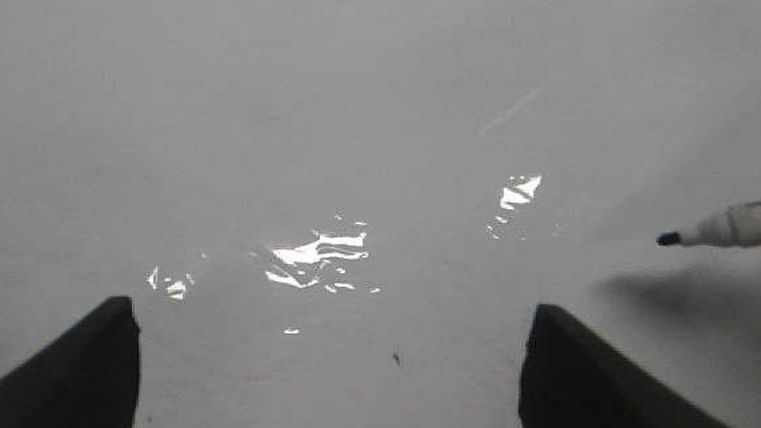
Measured at the fingertips, my distance to the marker near (x=736, y=226) is 19 cm.
